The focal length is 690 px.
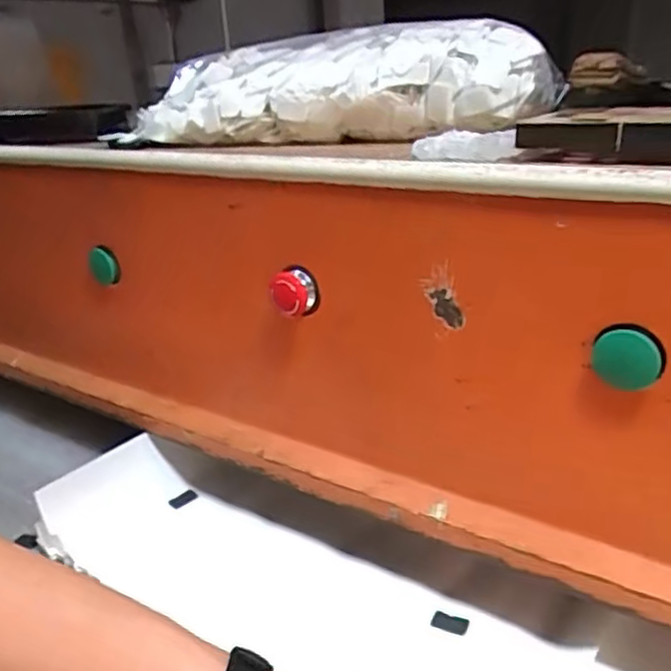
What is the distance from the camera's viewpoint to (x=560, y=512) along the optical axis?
494mm

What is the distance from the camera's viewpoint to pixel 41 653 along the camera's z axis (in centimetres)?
33.5

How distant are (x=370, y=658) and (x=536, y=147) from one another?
16.70 inches

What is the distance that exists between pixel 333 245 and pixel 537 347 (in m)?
0.167

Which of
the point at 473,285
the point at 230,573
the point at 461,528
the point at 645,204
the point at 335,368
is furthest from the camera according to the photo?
the point at 230,573

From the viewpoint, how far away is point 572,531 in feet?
1.615

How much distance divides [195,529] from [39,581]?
358mm

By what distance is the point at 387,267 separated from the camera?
0.500m

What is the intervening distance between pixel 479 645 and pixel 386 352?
9.46 inches

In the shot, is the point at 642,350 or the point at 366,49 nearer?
the point at 642,350

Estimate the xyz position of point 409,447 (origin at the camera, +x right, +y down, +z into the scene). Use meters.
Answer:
(0.061, 0.092, 0.561)

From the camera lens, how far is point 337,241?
1.678ft

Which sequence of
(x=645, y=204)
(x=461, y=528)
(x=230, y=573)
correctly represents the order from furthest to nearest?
1. (x=230, y=573)
2. (x=461, y=528)
3. (x=645, y=204)

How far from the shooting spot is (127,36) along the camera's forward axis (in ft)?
8.066

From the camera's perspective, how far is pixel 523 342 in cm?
46.9

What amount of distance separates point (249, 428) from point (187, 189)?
23.1 cm

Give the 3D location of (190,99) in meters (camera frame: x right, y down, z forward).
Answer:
(-0.141, -0.230, 0.668)

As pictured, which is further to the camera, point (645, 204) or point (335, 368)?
point (335, 368)

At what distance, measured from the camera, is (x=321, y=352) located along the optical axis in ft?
1.939

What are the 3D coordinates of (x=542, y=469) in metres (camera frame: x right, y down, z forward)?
(0.149, 0.096, 0.492)

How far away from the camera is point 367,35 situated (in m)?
0.659

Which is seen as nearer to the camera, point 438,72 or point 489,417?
point 489,417

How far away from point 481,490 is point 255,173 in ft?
0.999
